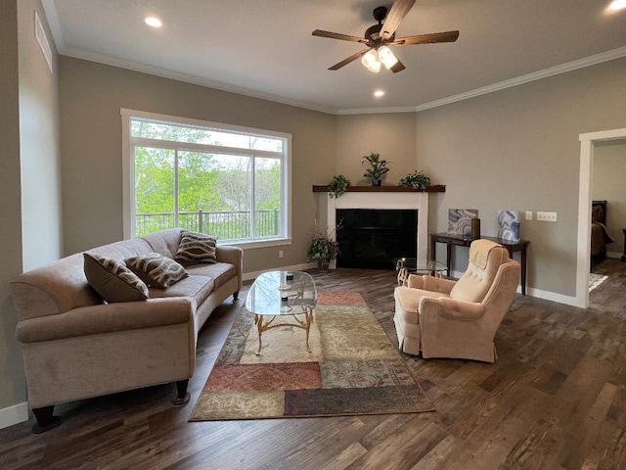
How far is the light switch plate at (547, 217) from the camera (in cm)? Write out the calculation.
Endpoints: (536, 216), (557, 217)
Real size ≈ 27.6 cm
Size in the image = √((557 − 536)² + (217 − 216)²) = 21 px
Focal length ≈ 320 px
Depth = focal length × real size ÷ size in the image = 320 × 27.6 ÷ 21 = 420.6 cm
